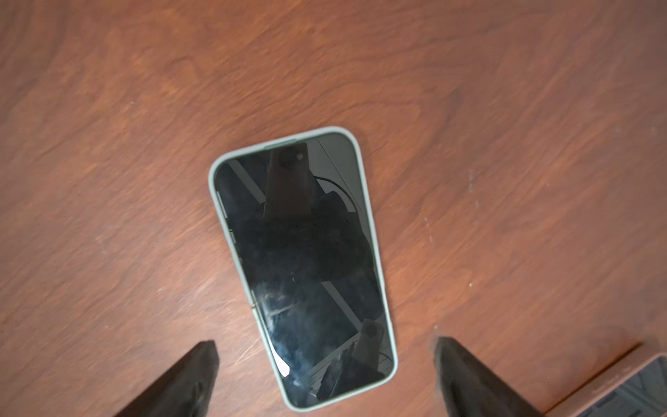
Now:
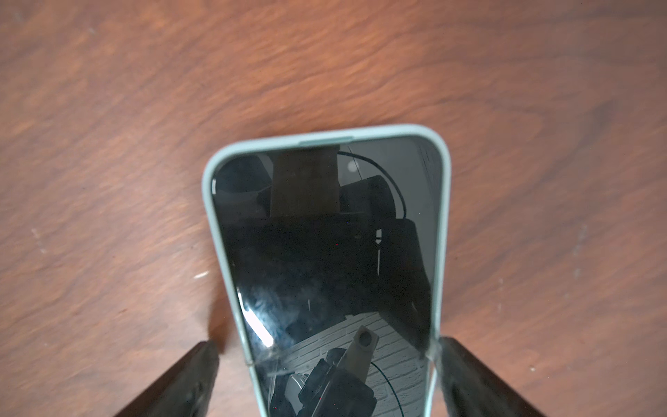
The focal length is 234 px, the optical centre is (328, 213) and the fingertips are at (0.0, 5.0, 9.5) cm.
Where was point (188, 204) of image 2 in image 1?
[201, 200]
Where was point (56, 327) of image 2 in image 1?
[115, 311]
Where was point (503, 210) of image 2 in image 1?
[411, 168]
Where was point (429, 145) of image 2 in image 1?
[345, 138]
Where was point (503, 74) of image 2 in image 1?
[386, 84]
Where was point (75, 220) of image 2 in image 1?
[126, 225]
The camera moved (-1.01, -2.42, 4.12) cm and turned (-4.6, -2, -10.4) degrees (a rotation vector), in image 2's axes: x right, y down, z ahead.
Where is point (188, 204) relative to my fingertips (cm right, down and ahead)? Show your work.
Same point in image 1: (201, 200)
Lens distortion: small
Without the rotation = (201, 200) rotated by (4.6, 2, 10.4) degrees = (216, 160)
Parallax in y = 160 - 204 = -44 px
Pixels from centre = 160 - 213 = -53 px
Depth = (focal length * move down - pixels from centre * move ahead) / parallax = (234 * (-2.42) - (-53) * 4.12) / (-44) = (-566.28 - (-218.36)) / (-44) = -347.92 / (-44) = 7.9 cm
Right of the camera = (x - centre x) * depth / focal length = (188 - 328) * 7.9 / 234 = -4.7 cm
Down from the camera = (y - centre y) * depth / focal length = (204 - 213) * 7.9 / 234 = -0.3 cm
From the fingertips = (right, down, depth) - fingertips = (-4.7, -0.3, 7.9) - (0.0, 5.0, 9.5) = (-4.7, -5.3, -1.6) cm
Between the fingers? no
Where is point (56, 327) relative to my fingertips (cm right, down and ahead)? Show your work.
Same point in image 1: (115, 311)
Lens distortion: small
Without the rotation = (115, 311) rotated by (4.6, 2, 10.4) degrees = (122, 250)
Parallax in y = 250 - 327 = -77 px
Pixels from centre = 250 - 213 = 37 px
Depth = (focal length * move down - pixels from centre * move ahead) / parallax = (234 * (-2.42) - 37 * 4.12) / (-77) = (-566.28 - 152.44) / (-77) = -718.72 / (-77) = 9.3 cm
Right of the camera: about -10.9 cm
Down from the camera: about 4.3 cm
From the fingertips = (right, down, depth) - fingertips = (-10.9, 4.3, 9.3) - (0.0, 5.0, 9.5) = (-10.9, -0.7, -0.2) cm
Between the fingers? no
